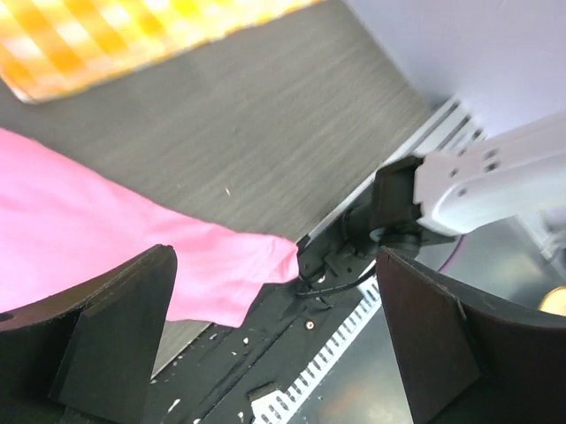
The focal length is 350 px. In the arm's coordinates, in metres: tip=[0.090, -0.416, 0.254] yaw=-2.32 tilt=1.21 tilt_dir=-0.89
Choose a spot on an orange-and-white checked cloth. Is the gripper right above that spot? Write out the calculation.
Orange-and-white checked cloth: pixel (62, 46)
Going straight down, the gripper lands at: (196, 295)
Gap right in the image ≈ -0.159 m
Gap up in the image ≈ 0.248 m
Image right, in the arm's axes = (cos(yaw), sin(yaw)) = (cos(-2.32), sin(-2.32)) = (-0.681, -0.732)
Image up, in the arm's axes = (-sin(yaw), cos(yaw)) = (0.732, -0.681)
Move = gap right * image right + gap up * image up = -0.159 * (-0.681, -0.732) + 0.248 * (0.732, -0.681) = (0.290, -0.053) m
Target = tip + move = (0.090, -0.416) + (0.290, -0.053) = (0.380, -0.469) m
Distance to move = sqrt(0.290^2 + (-0.053)^2) = 0.295 m
Lined up (within 0.02 m)? 0.295 >= 0.02, so no
